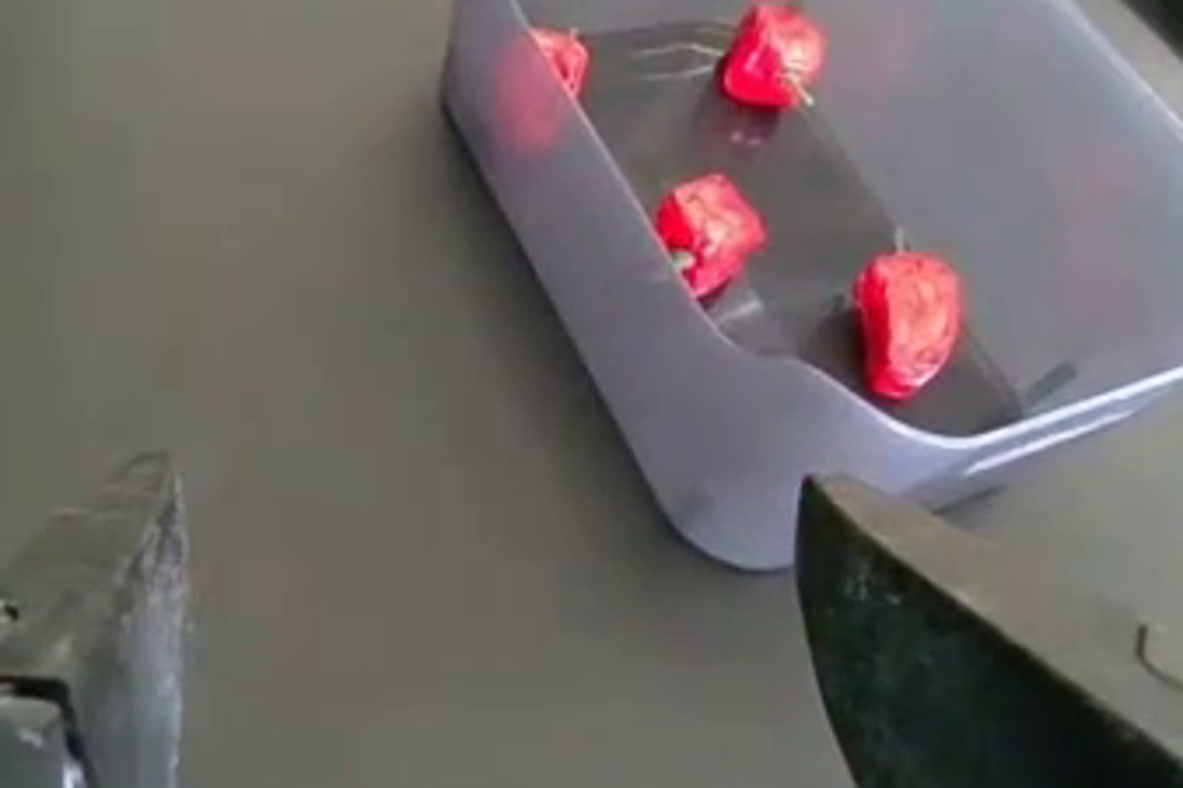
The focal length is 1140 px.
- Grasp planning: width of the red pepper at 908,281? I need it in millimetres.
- 27 mm
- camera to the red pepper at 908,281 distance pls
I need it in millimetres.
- 310 mm
